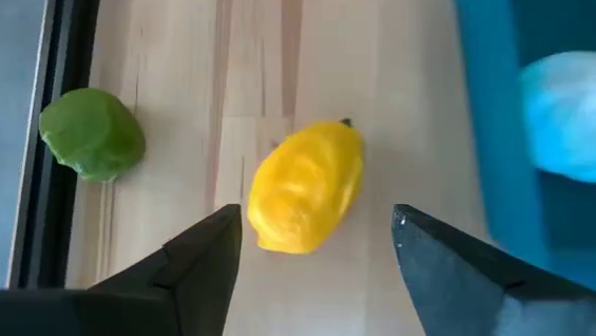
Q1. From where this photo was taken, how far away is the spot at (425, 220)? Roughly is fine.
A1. 9 cm

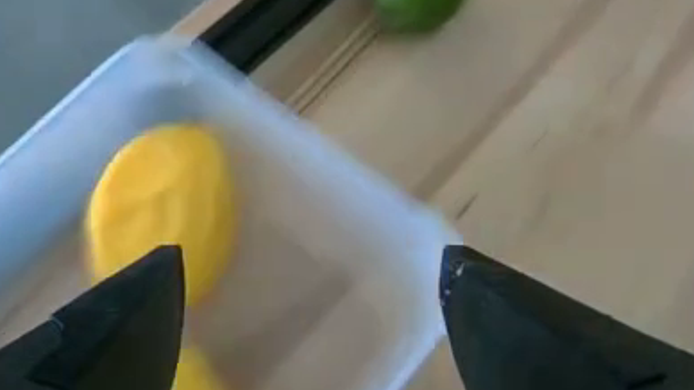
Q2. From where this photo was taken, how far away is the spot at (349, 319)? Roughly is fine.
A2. 21 cm

